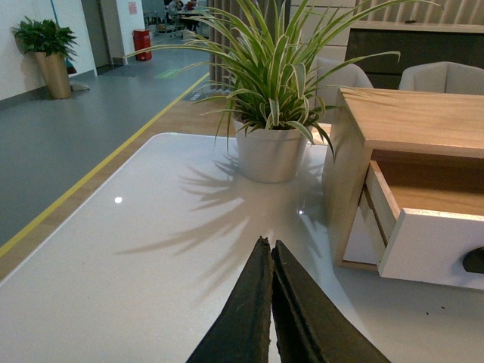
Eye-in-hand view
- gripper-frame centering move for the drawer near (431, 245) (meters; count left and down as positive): -0.157, 0.106
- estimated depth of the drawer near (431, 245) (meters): 0.261
